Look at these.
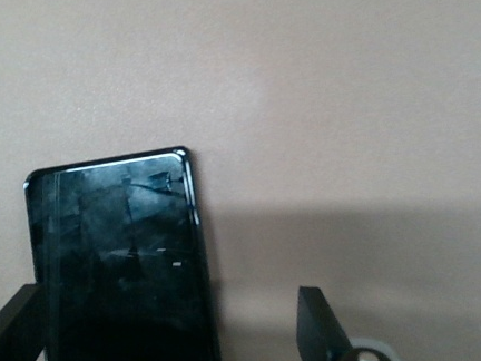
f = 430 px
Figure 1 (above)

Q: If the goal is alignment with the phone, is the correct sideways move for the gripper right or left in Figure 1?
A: left
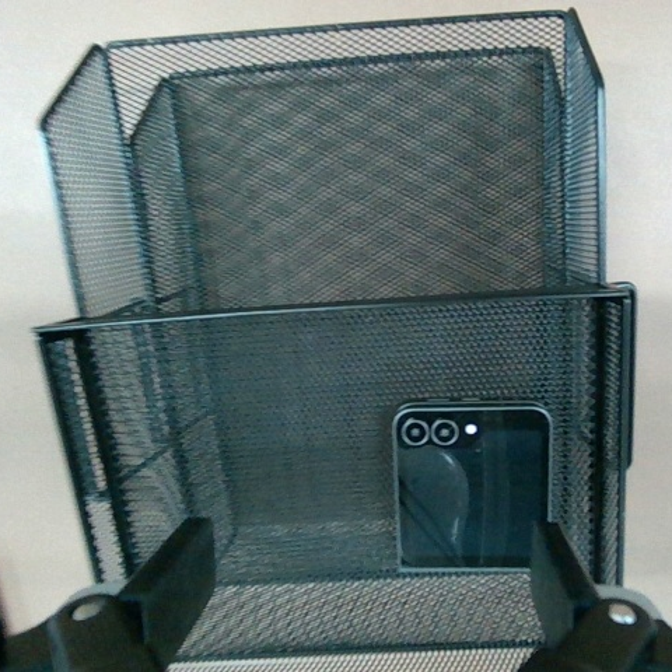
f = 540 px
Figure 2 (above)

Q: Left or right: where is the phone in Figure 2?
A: right
